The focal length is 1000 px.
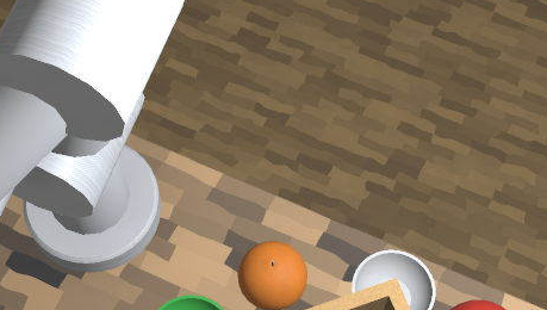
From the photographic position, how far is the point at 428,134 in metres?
1.92

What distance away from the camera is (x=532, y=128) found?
76.01 inches

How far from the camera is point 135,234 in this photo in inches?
38.23

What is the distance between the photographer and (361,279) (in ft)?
3.19

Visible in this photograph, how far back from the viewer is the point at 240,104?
194.7cm

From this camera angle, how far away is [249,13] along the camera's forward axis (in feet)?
6.69

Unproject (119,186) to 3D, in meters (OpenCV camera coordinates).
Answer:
(-0.143, 0.029, 0.931)

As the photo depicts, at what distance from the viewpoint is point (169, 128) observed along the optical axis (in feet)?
6.31

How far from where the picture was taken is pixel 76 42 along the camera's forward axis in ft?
2.06

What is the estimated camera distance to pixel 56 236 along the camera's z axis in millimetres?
969
